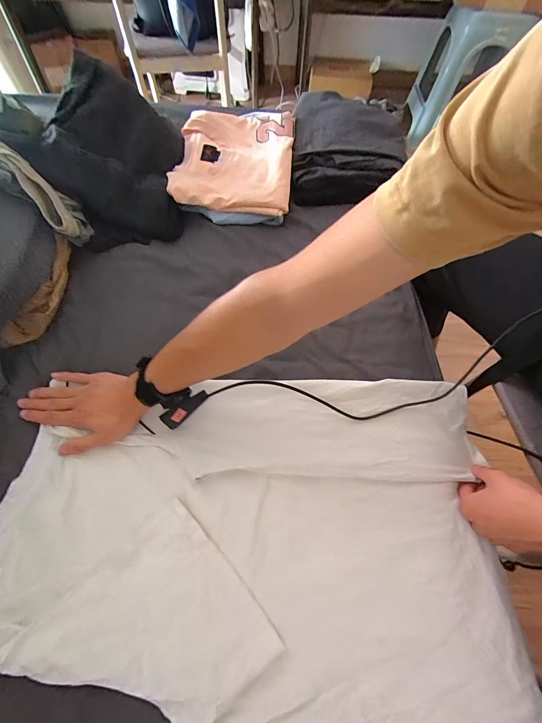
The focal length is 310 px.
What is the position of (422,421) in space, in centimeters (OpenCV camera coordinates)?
(23.8, 9.5, 48.8)

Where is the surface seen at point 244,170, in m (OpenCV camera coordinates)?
(-0.060, -0.429, 0.698)

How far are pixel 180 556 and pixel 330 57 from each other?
7.532 ft

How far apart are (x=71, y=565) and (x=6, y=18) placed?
7.507 ft

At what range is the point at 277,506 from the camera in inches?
17.03

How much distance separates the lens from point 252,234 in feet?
2.150

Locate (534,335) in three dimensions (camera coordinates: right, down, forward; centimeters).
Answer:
(39.9, -3.9, 47.0)

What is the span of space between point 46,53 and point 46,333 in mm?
2179

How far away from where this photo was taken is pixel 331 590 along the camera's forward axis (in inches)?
15.64

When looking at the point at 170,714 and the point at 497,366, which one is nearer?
the point at 170,714

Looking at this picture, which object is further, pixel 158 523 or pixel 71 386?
pixel 71 386

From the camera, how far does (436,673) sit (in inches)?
13.72

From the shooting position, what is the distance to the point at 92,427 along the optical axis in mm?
450

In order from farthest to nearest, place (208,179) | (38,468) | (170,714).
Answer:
1. (208,179)
2. (38,468)
3. (170,714)

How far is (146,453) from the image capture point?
1.474 feet

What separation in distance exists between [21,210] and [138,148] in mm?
288

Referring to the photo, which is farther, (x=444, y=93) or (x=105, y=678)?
(x=444, y=93)

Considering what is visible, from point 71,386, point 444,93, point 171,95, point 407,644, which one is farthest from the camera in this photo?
point 171,95

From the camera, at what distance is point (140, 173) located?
2.156 feet

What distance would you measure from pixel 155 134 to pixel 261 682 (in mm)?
965

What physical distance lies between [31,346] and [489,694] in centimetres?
78.4

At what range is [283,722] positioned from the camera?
1.082 feet

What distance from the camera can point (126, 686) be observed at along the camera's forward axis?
33.3cm
